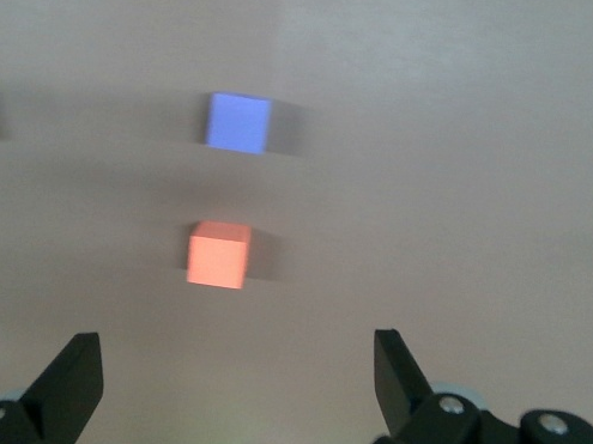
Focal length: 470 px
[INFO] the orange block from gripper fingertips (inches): 15
